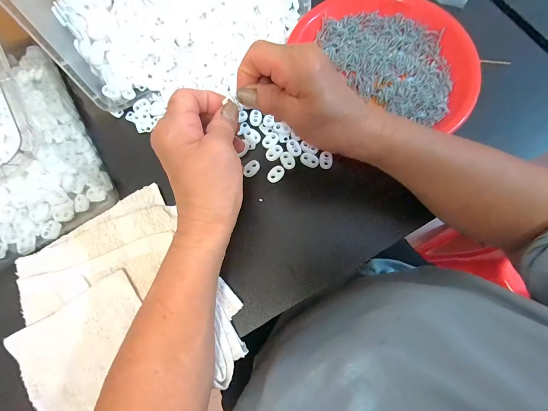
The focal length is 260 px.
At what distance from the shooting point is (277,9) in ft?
1.128

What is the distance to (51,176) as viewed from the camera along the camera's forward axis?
0.318 m

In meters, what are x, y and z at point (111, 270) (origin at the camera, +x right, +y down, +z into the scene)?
(-0.172, 0.069, 0.279)

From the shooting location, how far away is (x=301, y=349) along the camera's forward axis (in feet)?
0.927

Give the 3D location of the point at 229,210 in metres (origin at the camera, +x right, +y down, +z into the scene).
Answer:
(-0.034, 0.004, 0.201)

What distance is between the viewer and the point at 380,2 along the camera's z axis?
35.6cm

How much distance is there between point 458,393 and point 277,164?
25.2 cm

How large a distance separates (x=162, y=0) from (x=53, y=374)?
1.352 ft

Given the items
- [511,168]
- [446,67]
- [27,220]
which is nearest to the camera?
[511,168]

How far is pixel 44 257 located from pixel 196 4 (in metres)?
0.334

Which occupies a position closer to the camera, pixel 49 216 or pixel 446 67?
pixel 49 216

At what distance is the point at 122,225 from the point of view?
0.951 ft

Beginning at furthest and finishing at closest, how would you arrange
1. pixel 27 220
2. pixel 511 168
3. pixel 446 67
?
pixel 446 67 > pixel 27 220 > pixel 511 168

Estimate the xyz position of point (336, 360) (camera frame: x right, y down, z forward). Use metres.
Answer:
(0.055, 0.136, 0.233)

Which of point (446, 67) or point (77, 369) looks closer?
point (77, 369)

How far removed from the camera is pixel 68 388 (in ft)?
0.816

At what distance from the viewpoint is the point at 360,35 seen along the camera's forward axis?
351 millimetres

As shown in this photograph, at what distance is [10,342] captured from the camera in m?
0.256

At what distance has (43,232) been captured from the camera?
299 millimetres

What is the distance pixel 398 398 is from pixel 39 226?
1.270 ft

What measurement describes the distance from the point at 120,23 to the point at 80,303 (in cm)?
31.8

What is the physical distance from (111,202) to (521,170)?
1.376ft
